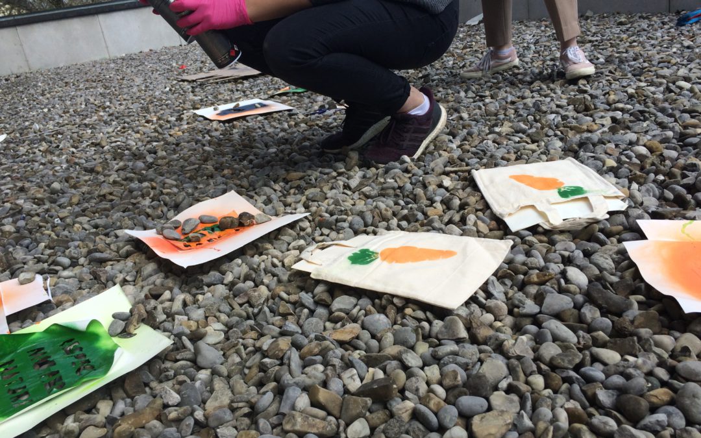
Prompt: Width of the tan shoe at (x=492, y=63) please. In meters, please.
Response: 0.09

Prompt: i need the depth for the tan shoe at (x=492, y=63)
In meters, please.
Response: 2.64

Prompt: Checking: how far is the stack of tote bag at (x=549, y=194) from my camera right now, in meters?
Response: 1.53

Prompt: How far away from the viewer does the dark sneaker at (x=408, y=133) sit, in meters?
Response: 1.89

